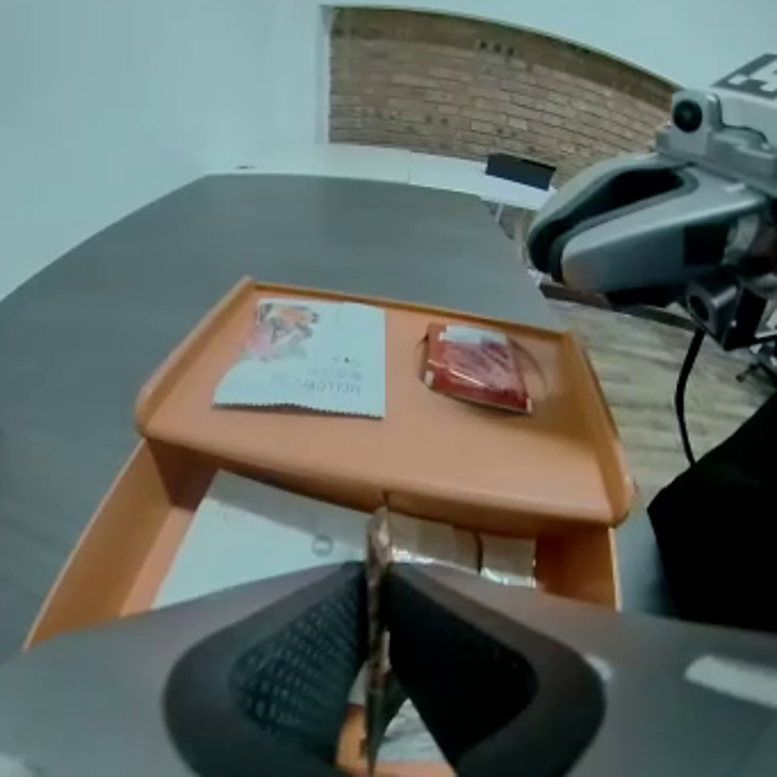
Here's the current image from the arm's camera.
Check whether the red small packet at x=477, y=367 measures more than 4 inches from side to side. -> No.
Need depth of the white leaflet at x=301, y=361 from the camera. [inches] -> 7 inches.
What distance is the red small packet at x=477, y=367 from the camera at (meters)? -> 0.19 meters.
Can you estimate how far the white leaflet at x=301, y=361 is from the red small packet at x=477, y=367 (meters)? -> 0.10 meters.
